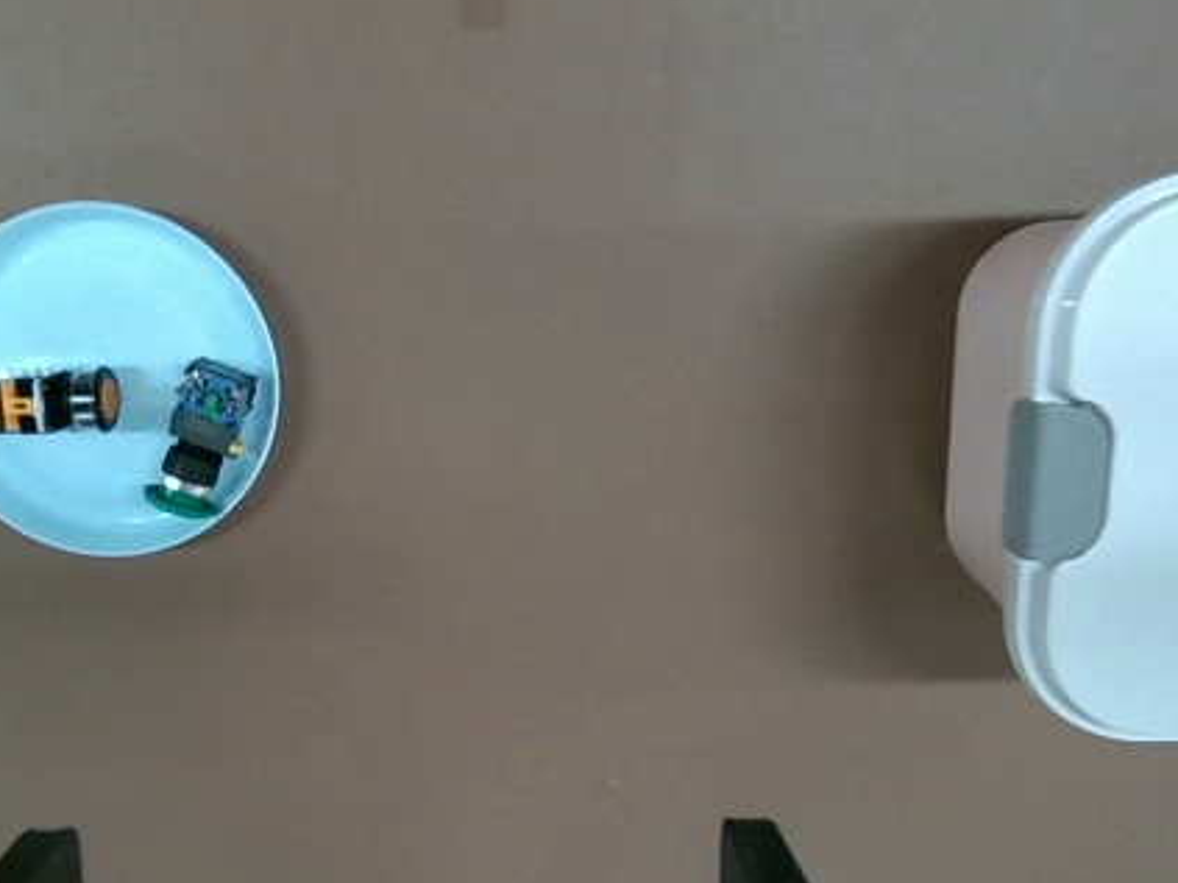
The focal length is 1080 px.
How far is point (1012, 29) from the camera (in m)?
0.53
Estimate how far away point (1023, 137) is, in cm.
54.3
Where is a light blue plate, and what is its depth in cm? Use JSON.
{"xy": [82, 282], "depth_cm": 55.8}
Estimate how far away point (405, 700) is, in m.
0.61
